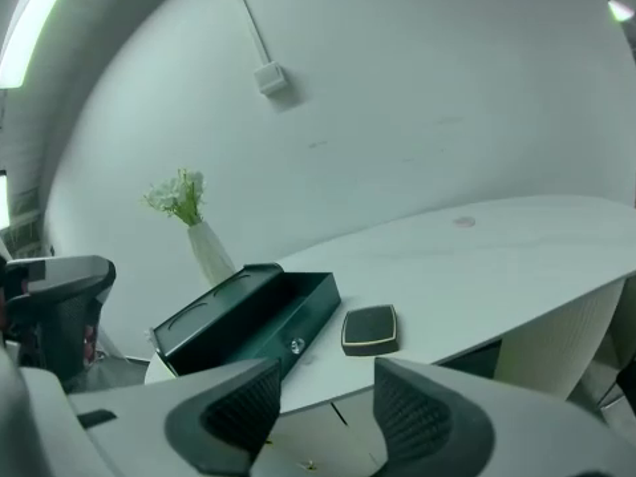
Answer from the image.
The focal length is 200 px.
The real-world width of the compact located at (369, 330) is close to 0.063m.
